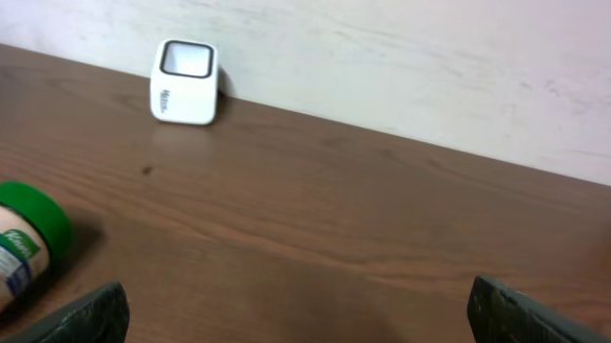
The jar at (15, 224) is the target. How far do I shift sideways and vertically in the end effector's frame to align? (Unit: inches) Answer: 7.0 in left / 1.6 in down
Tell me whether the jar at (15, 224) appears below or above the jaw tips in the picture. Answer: above
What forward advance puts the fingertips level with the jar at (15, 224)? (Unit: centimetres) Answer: 11.2 cm
